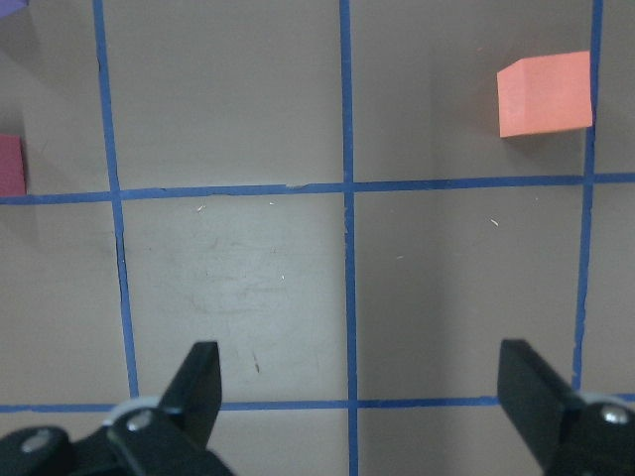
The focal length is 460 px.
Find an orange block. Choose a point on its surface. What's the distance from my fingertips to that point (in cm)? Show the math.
Where the fingertips would meet: pixel (358, 349), depth ≈ 15.9 cm
Orange block: pixel (543, 89), depth ≈ 39.5 cm
Forward = object depth − fingertip depth = 39.5 − 15.9 = 23.6 cm
Right of the fingertips ≈ 17.4 cm
Down from the fingertips ≈ -16.4 cm
Straight-line distance = √(forward² + right² + down²) = √(23.6² + 17.4² + (-16.4)²) = 33.6 cm
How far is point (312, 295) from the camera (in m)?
0.490
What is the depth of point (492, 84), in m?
0.452
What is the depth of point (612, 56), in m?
0.446
